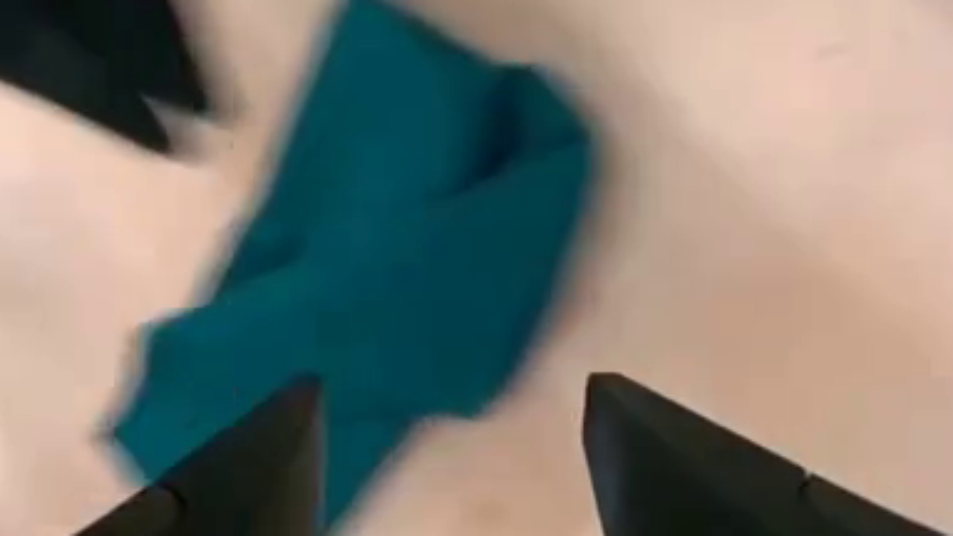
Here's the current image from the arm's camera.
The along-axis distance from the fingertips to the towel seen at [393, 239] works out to 19.0 cm.
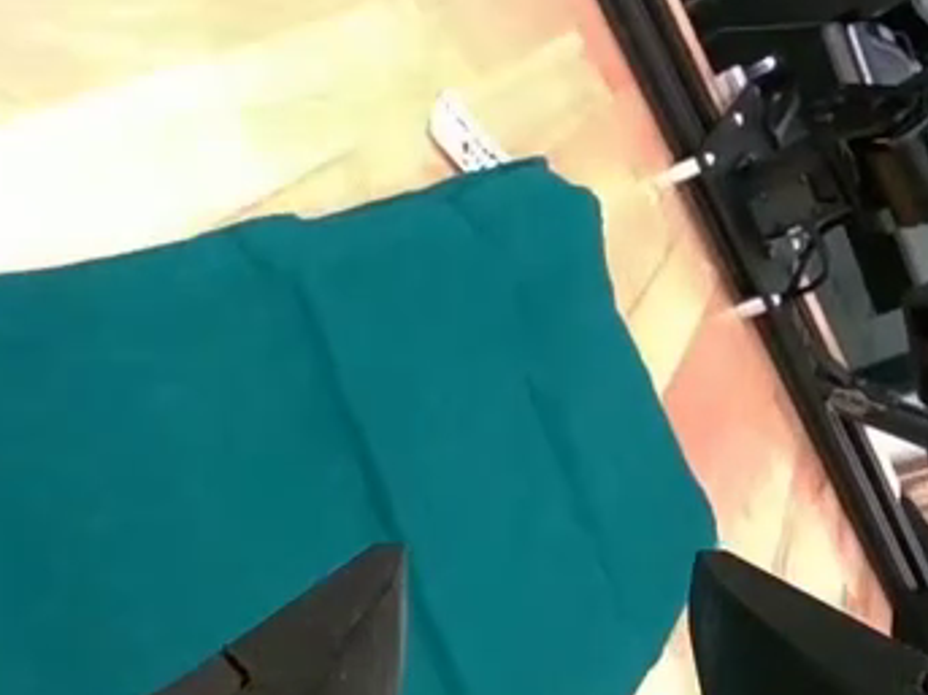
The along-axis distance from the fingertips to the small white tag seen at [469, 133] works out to 31.6 cm.
